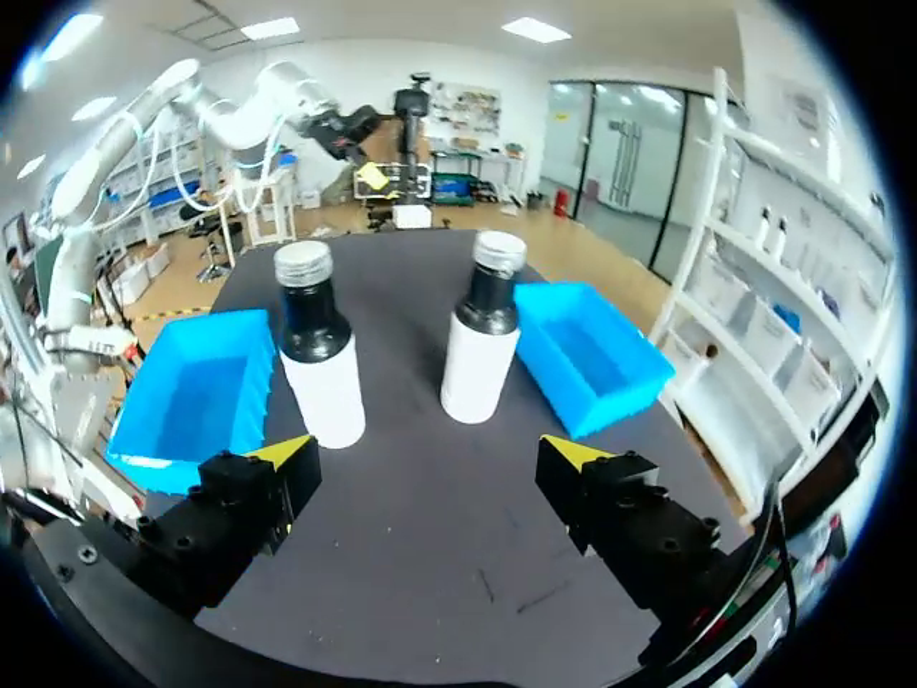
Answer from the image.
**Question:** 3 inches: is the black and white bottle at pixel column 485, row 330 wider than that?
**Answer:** No.

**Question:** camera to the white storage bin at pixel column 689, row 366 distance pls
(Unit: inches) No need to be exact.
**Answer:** ~44 inches.

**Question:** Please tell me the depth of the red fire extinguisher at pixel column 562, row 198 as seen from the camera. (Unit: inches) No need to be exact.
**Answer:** ~157 inches.

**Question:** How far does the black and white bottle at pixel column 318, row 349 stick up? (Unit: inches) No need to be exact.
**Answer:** ~8 inches.

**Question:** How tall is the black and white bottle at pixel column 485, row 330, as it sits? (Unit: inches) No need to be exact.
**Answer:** ~8 inches.

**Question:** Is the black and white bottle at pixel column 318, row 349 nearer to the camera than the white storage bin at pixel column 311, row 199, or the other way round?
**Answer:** The black and white bottle.

